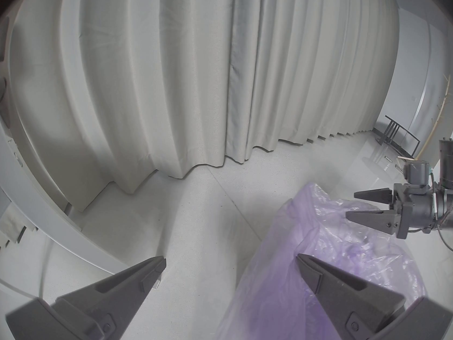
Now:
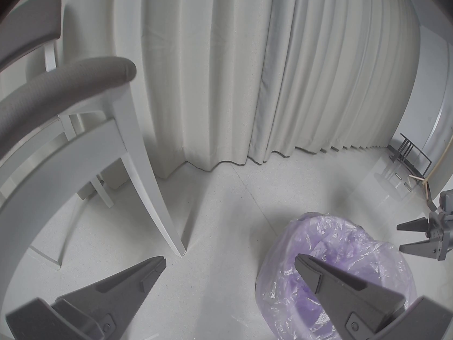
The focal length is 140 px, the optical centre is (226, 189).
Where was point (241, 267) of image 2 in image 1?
[227, 292]
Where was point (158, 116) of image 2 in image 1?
[112, 123]
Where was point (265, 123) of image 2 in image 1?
[240, 115]
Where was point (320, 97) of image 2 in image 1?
[301, 82]
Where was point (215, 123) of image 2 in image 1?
[180, 122]
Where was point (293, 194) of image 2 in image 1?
[281, 194]
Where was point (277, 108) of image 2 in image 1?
[252, 97]
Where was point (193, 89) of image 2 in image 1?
[149, 85]
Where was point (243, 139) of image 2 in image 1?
[217, 137]
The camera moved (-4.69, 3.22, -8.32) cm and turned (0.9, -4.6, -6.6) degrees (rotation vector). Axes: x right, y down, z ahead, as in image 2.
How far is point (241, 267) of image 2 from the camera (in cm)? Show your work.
Match in image 1: (227, 292)
Lens distortion: too large to triangulate
Depth ≈ 38.0 cm
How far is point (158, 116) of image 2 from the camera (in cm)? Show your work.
Match in image 1: (112, 123)
Lens distortion: too large to triangulate
Depth ≈ 41.9 cm
